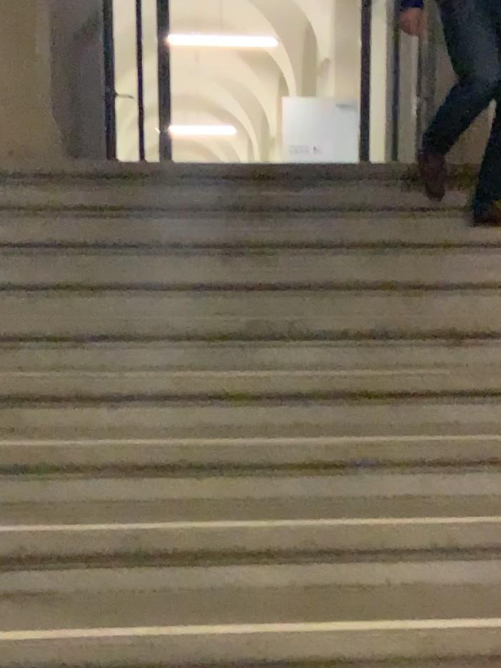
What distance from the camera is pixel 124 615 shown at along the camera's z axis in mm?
2400

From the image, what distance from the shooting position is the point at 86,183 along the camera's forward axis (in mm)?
4706

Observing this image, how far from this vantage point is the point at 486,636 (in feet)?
7.76

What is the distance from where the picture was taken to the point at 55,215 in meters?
4.30

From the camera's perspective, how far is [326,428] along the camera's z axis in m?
3.04

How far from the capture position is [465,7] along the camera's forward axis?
424cm

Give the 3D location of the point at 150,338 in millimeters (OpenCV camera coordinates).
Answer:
(-304, 13, 3464)

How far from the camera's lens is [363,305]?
364 cm

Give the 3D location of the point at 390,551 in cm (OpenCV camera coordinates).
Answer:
(33, 51, 261)

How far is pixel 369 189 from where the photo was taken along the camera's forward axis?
4.68 m

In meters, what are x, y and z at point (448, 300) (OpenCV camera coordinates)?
(0.64, -0.11, 3.68)

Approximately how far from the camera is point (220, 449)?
2.95m
